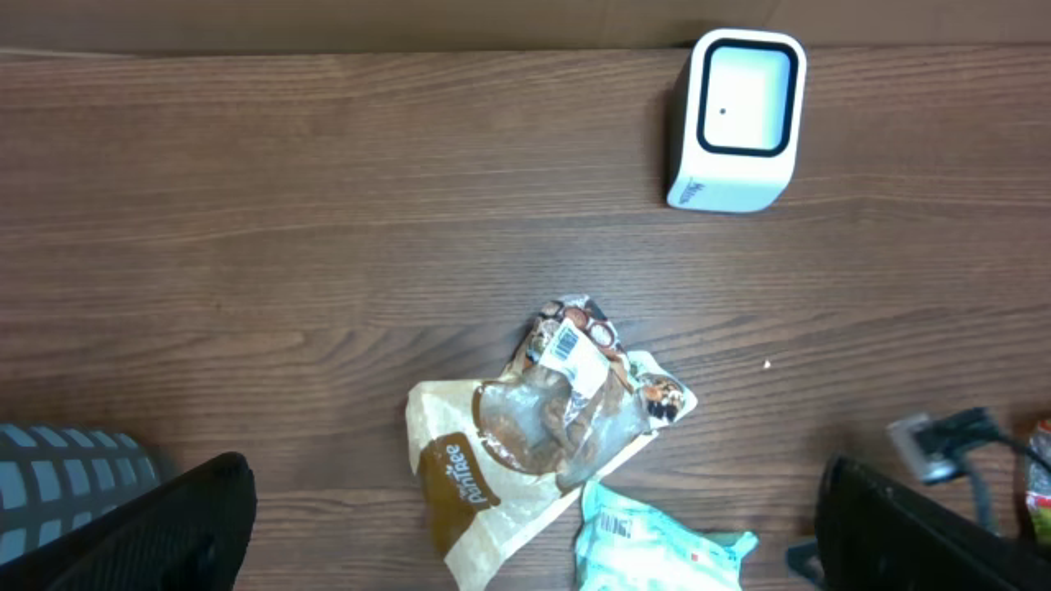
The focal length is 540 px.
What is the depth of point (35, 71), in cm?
47.0
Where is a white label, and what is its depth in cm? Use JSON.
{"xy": [575, 358], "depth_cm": 38.6}
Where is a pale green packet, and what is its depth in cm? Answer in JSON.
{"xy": [641, 552], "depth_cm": 37.8}
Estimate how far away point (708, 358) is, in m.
0.437
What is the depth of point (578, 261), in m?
0.450
